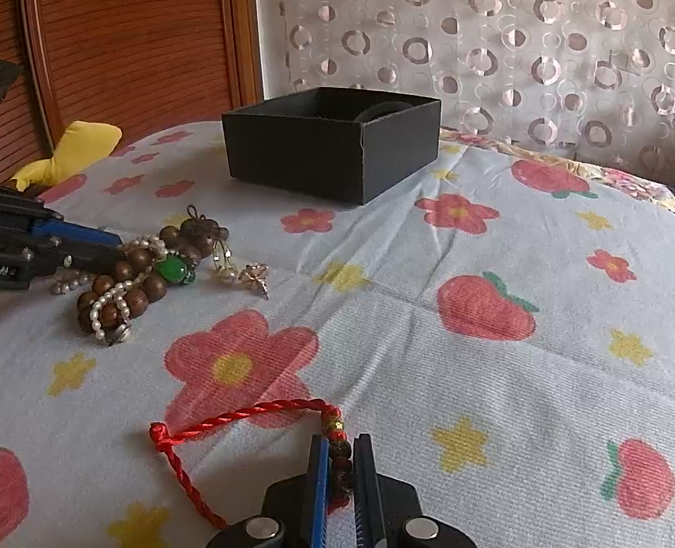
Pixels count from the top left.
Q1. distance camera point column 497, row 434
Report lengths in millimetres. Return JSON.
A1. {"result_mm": 128}

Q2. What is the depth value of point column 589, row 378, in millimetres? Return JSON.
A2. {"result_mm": 146}

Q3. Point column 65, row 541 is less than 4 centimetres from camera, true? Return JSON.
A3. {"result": false}

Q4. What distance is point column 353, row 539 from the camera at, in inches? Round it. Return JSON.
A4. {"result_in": 4}

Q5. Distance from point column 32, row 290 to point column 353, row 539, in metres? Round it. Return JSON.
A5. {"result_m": 0.25}

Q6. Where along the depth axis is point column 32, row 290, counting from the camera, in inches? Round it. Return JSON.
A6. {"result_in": 9}

